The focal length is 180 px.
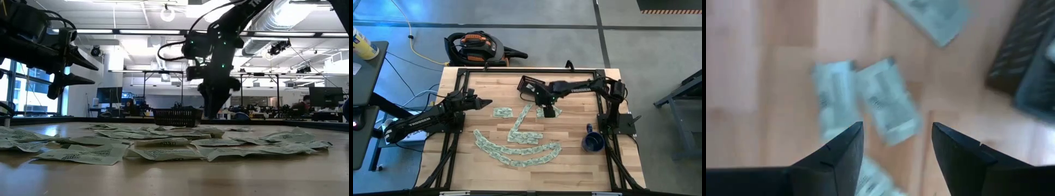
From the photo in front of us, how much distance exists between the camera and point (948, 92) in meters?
0.14

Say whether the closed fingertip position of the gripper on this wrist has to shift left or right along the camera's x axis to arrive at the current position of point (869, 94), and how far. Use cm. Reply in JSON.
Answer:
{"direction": "left", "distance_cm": 2.2}

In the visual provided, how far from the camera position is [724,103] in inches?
5.05

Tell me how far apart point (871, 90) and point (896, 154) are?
0.06 metres

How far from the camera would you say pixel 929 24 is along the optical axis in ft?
0.43

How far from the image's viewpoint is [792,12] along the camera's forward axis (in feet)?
0.41

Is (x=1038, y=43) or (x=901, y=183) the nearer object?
(x=1038, y=43)

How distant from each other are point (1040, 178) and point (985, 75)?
11.3 cm

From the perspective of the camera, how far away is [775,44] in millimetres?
126

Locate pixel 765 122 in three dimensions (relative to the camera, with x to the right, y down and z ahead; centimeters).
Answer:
(-8.9, 1.8, 13.2)

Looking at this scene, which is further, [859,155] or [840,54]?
[840,54]

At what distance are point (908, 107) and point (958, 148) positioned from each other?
2.57 inches

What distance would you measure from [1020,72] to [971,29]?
5.6 centimetres

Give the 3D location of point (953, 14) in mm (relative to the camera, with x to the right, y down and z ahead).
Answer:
(52, -62, 132)

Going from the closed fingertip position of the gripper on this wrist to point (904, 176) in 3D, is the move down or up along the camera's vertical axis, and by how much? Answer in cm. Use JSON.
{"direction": "down", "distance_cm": 4.5}

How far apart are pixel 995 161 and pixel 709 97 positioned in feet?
0.59

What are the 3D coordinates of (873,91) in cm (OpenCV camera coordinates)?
(-0.8, -0.5, 13.5)

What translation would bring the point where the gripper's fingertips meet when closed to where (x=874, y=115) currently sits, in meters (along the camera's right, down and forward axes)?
(-0.018, -0.005, 0.028)

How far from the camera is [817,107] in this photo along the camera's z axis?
13.3 centimetres

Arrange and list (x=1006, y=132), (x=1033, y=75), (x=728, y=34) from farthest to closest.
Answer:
(x=1006, y=132), (x=728, y=34), (x=1033, y=75)

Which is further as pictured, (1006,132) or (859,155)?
(1006,132)

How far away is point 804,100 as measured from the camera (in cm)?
13.2

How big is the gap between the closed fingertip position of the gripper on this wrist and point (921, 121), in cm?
3.6

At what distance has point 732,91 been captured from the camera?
0.420 ft

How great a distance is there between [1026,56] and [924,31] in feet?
0.21

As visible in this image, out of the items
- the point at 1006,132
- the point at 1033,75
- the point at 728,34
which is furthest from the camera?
the point at 1006,132

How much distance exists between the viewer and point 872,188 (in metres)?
0.14
